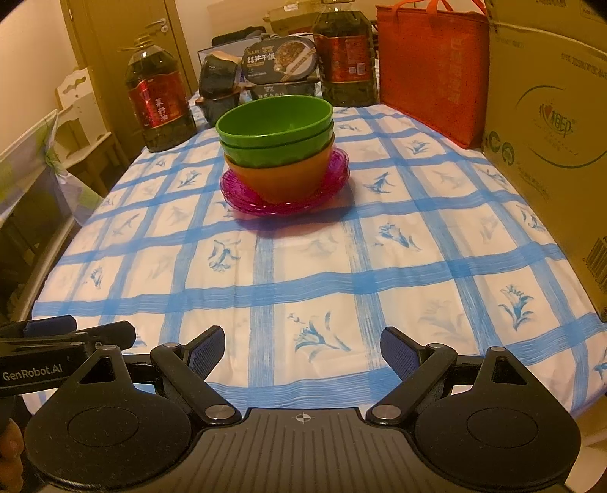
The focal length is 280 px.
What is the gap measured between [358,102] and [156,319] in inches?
27.49

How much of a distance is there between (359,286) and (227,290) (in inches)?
5.83

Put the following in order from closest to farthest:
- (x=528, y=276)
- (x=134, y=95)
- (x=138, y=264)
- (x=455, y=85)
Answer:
(x=528, y=276)
(x=138, y=264)
(x=455, y=85)
(x=134, y=95)

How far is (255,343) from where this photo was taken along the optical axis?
0.894 feet

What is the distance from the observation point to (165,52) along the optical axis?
0.534m

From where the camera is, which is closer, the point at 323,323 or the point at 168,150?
the point at 323,323

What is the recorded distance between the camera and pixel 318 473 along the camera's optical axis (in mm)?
40

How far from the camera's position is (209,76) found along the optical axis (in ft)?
1.936

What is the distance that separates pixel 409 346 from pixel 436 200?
0.333 meters

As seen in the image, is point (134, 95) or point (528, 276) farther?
point (134, 95)

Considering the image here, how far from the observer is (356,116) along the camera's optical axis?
0.616 meters

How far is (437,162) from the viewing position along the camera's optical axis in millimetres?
440

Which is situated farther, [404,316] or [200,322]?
[200,322]

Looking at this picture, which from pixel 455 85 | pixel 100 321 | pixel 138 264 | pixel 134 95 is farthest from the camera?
pixel 134 95

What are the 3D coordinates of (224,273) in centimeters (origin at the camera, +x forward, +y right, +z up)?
(33.8, -9.5, -1.3)

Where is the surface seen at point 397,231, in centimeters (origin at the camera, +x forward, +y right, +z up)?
(34.3, 12.0, 4.0)

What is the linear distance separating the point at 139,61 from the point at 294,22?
1.167m

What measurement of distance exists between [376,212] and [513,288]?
0.204m

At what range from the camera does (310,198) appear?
13.86 inches

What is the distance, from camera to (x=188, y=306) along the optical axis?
31.2 centimetres

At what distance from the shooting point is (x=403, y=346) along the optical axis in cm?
10.6

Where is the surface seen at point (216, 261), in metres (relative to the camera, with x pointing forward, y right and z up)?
(0.353, -0.109, 0.002)

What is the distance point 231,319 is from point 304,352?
0.089 m
